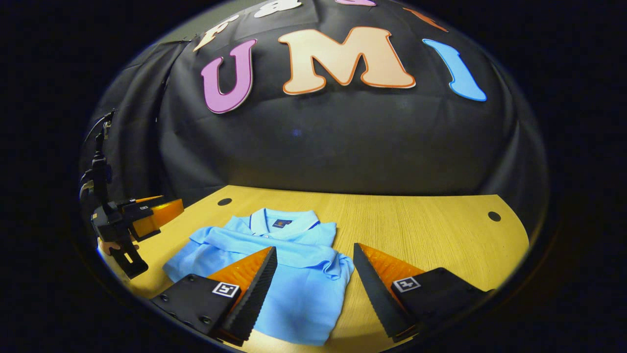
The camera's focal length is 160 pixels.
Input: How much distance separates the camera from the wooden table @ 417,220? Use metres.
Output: 0.291 metres
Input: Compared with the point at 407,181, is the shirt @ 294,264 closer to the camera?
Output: yes
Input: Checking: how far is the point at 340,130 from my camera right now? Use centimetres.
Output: 38.5 centimetres
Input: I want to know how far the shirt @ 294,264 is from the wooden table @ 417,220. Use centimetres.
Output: 28.3 centimetres
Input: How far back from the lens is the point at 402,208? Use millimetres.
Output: 350 millimetres
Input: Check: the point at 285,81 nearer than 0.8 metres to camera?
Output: yes
